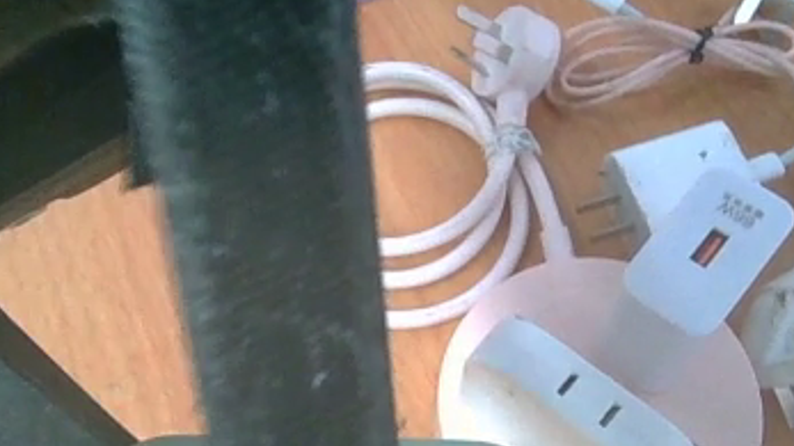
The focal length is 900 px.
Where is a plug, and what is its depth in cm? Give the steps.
Position in the image: (728, 227)
Opposite edges: (645, 245), (729, 312)
Size in the image = √((729 - 645)² + (312 - 245)²) = 107 px
Physical size ≈ 2.8 cm
Depth = focal length · physical size / size in the image = 900 · 2.8 / 107 = 23.6 cm
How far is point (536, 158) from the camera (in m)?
0.335
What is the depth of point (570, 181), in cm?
34.3
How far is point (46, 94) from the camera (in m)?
0.097
